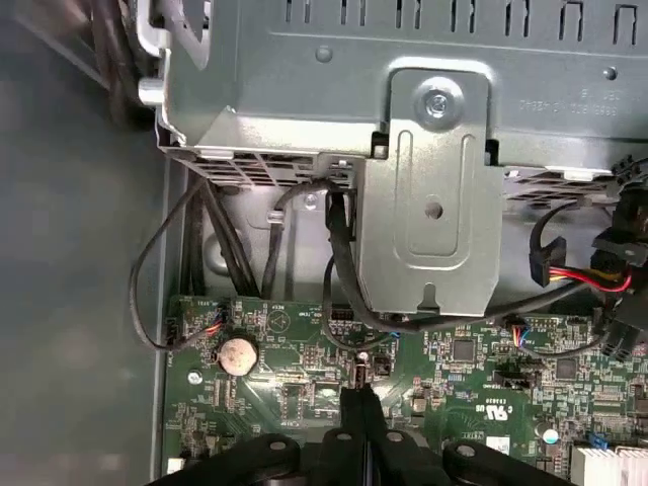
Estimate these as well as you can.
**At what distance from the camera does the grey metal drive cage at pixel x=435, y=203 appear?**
Roughly 13.6 centimeters from the viewpoint.

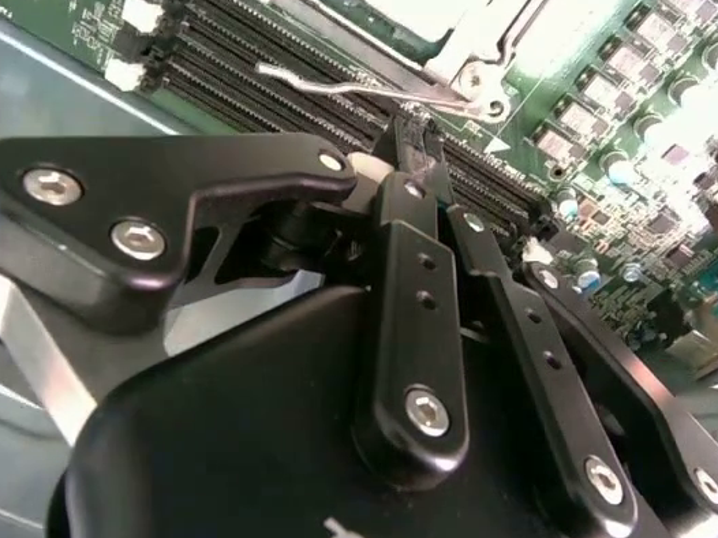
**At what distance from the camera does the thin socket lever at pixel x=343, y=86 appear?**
Roughly 17.7 centimeters from the viewpoint.

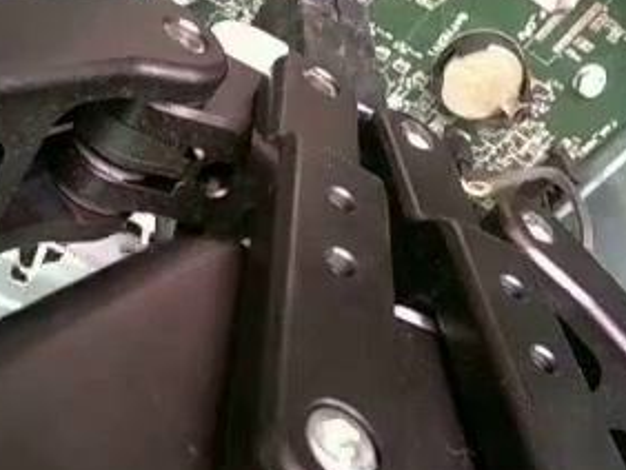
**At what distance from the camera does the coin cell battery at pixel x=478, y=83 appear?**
Roughly 22.2 centimeters from the viewpoint.

